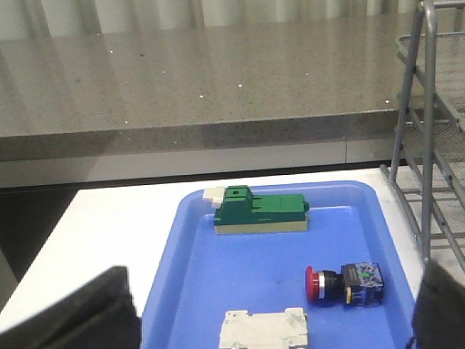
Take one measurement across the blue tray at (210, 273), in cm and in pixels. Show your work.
Actual size ≈ 25.6 cm
Opposite edges: (146, 303), (409, 290)
Apparent size = sqrt((409 - 146)^2 + (303 - 290)^2) = 263 px
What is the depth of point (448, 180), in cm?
41.9
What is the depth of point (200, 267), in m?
0.524
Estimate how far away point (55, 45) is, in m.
1.092
